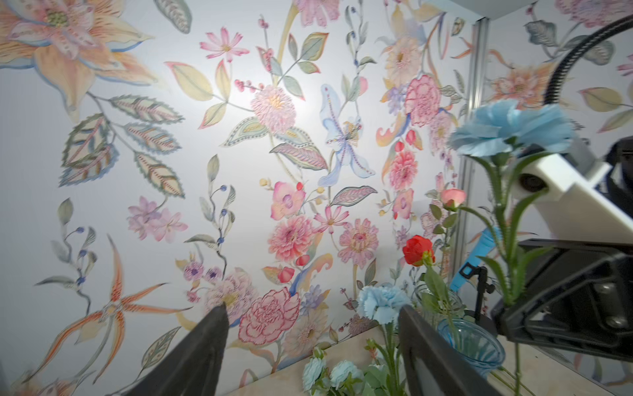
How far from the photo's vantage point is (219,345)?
0.089 meters

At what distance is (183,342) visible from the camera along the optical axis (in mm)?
73

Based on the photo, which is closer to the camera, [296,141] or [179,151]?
[179,151]

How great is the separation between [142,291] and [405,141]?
743 mm

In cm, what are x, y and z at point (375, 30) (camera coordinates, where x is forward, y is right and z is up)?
(58.4, 16.3, 40.1)

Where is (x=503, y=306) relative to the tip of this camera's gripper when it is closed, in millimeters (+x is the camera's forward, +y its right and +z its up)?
(62, 135, -25)

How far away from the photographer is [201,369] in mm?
77

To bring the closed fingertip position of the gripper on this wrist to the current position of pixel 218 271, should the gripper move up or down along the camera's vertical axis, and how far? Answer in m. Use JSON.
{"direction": "down", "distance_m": 0.107}

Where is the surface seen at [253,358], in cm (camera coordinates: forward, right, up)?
(54.5, -14.7, -38.0)

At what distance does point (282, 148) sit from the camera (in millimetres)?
510

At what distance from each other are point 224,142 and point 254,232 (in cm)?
19.2

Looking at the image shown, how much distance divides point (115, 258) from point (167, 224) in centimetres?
9.6

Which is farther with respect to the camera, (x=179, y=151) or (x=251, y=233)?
(x=251, y=233)

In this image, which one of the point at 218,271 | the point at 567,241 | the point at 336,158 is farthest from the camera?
the point at 336,158

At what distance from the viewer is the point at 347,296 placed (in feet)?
2.175

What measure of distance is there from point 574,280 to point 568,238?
0.051 m

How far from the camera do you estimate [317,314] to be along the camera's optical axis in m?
0.618

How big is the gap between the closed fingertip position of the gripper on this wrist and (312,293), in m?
0.545

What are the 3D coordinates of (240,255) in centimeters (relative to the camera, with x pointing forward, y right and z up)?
(49.6, -16.4, -13.1)

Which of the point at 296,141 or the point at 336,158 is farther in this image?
the point at 336,158

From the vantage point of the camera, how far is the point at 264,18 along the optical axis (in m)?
0.456

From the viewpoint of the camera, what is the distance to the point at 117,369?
0.418m

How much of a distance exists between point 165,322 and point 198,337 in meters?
0.492

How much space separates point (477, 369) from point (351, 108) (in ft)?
1.810

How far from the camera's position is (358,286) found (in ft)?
2.228

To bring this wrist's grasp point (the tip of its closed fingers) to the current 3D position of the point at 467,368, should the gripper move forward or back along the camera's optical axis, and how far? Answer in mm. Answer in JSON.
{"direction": "back", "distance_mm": 33}

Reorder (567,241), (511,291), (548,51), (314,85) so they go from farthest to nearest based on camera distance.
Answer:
(548,51)
(314,85)
(567,241)
(511,291)
